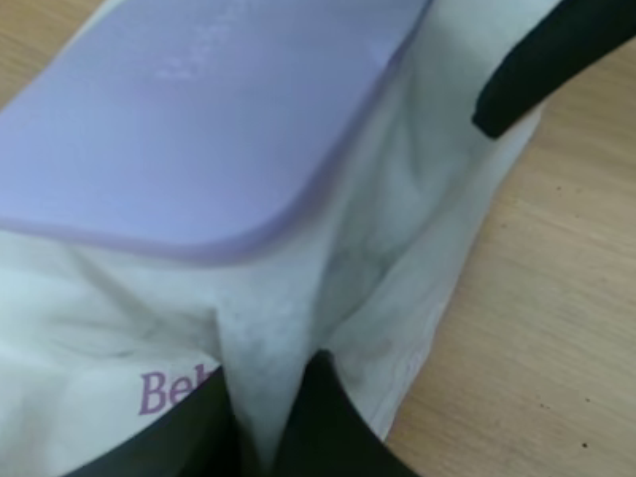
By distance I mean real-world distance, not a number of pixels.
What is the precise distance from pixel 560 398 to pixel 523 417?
12 mm

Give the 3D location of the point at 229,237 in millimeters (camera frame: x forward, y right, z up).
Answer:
(87, -12, 0)

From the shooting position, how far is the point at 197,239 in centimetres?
8.7

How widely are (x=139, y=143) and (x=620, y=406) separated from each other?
0.475 ft

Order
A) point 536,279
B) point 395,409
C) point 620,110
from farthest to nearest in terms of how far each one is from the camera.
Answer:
point 620,110 → point 536,279 → point 395,409

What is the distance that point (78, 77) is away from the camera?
121 millimetres

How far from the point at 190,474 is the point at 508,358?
12.3 cm

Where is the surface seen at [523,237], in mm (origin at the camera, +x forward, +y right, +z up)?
(193, 65, 0)

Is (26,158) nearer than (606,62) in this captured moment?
Yes

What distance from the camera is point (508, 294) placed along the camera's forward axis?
184 millimetres

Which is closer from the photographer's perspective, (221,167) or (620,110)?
(221,167)

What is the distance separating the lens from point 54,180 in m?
0.102

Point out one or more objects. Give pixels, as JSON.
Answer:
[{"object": "lilac lid", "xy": [210, 73]}]

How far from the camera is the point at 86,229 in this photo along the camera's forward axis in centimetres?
9.3

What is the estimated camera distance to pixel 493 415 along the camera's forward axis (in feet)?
0.546

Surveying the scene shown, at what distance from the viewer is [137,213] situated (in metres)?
0.092

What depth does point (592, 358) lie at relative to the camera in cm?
17.4
